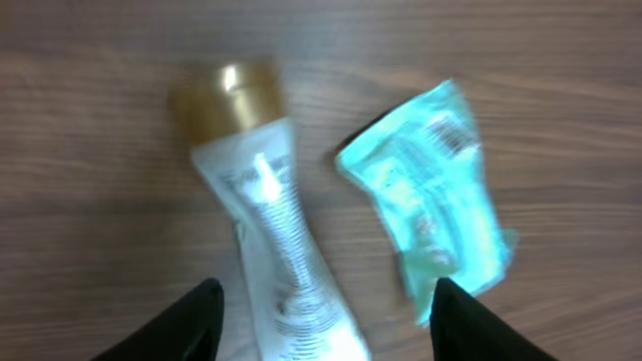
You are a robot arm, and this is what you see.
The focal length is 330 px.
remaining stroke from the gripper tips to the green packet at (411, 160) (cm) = 9.7
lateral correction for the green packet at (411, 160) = right
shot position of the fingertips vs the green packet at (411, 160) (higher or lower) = lower
